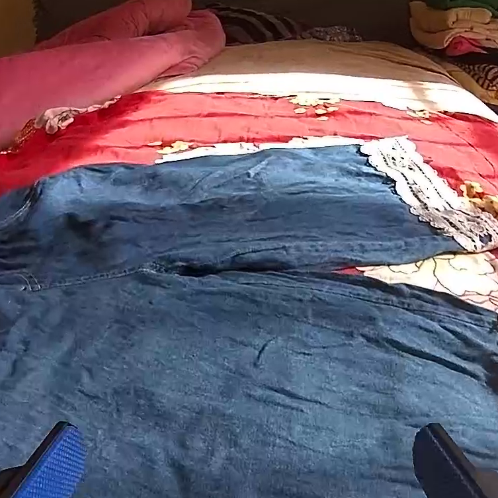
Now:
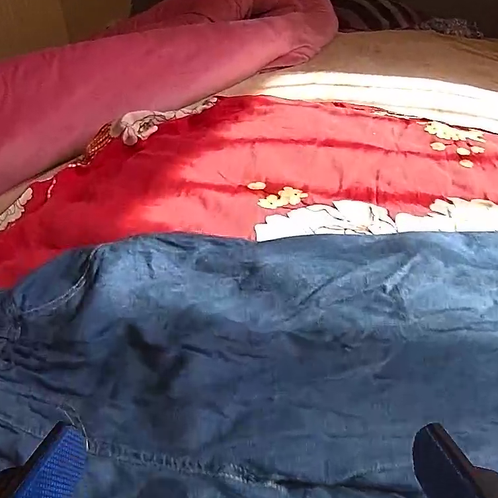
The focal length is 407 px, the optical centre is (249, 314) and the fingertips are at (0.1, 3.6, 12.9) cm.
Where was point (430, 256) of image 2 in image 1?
[282, 156]
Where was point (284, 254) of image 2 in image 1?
[176, 166]
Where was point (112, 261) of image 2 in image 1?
[52, 183]
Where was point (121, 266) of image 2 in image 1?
[59, 185]
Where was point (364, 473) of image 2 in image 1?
[241, 253]
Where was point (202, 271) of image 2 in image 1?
[118, 185]
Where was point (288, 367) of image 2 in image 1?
[183, 221]
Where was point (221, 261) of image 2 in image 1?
[132, 176]
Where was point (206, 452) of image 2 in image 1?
[128, 263]
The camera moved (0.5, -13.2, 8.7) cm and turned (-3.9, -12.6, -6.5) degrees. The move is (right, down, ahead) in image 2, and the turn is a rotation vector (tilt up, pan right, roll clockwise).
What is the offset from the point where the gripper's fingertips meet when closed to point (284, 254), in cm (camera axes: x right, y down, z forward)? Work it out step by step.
Match in image 1: (176, 166)
Lens distortion: too large to triangulate
Estimated depth ≈ 28.6 cm
Right of the camera = (x − centre x) × depth ÷ focal length = (284 − 249) × 28.6 ÷ 407 = 2.5 cm
Down from the camera = (y − centre y) × depth ÷ focal length = (254 − 314) × 28.6 ÷ 407 = -4.2 cm
From the fingertips = (right, down, depth) − fingertips = (2.5, -4.2, 28.6) − (0.1, 3.6, 12.9) = (2.4, -7.8, 15.7) cm
Would the fingertips close on that exact spot? no
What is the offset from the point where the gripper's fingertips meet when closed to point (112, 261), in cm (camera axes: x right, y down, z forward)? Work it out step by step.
Match in image 1: (52, 183)
Lens distortion: too large to triangulate
Estimated depth ≈ 28.7 cm
Right of the camera ≈ -10.1 cm
Down from the camera ≈ -3.9 cm
From the fingertips = (right, down, depth) − fingertips = (-10.1, -3.9, 28.7) − (0.1, 3.6, 12.9) = (-10.2, -7.5, 15.8) cm
Would the fingertips close on that exact spot? no
